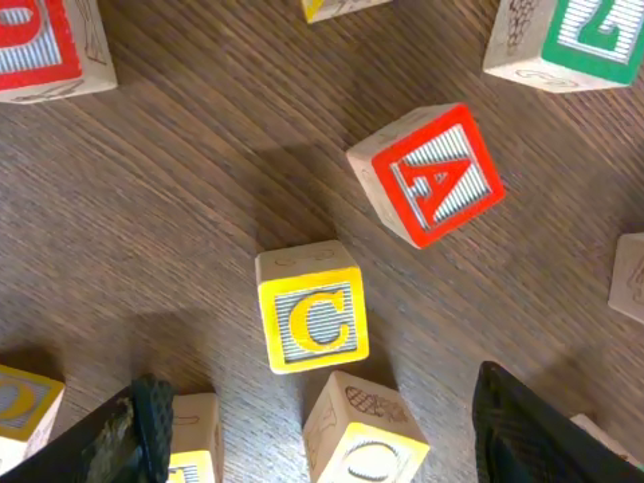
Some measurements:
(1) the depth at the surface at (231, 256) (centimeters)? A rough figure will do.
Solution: Roughly 15 cm.
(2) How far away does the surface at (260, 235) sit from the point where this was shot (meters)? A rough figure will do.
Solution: Roughly 0.15 m.
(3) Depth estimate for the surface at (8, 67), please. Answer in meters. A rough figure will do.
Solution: Roughly 0.10 m.
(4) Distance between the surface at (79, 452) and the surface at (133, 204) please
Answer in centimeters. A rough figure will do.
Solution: Roughly 9 cm.
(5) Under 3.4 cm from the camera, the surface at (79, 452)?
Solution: No.
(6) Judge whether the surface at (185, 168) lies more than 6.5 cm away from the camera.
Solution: Yes.
